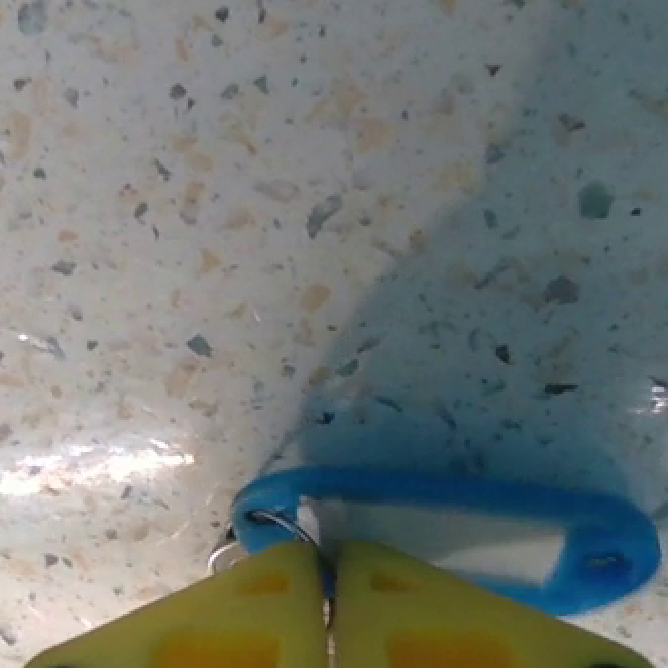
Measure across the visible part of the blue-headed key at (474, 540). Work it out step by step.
Actual span ≈ 5.0 cm
Edge pixels: (232, 511), (659, 562)
Apparent span = √((659 - 232)² + (562 - 511)²) = 430 px
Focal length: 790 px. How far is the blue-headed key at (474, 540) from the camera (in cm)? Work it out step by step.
Depth = focal length × actual span / apparent span = 790 × 5.0 / 430 = 9.2 cm
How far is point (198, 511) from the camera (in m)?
0.10
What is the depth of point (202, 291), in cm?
8.9
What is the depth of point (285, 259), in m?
0.09
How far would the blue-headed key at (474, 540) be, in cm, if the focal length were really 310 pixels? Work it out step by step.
Depth = focal length × actual span / apparent span = 310 × 5.0 / 430 = 3.6 cm
